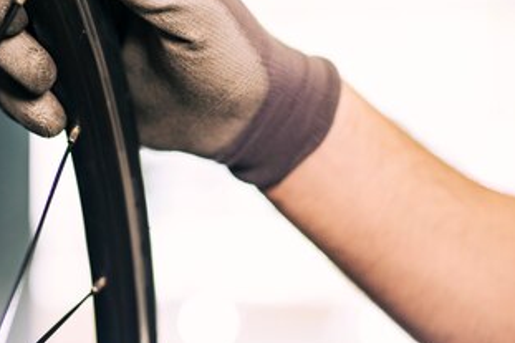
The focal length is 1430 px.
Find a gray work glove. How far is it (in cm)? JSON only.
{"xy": [176, 62], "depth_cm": 68.8}
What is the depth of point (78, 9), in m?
0.586
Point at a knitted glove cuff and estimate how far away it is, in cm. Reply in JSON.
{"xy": [285, 118], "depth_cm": 72.8}
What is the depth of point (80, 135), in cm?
59.7
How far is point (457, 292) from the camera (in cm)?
74.8
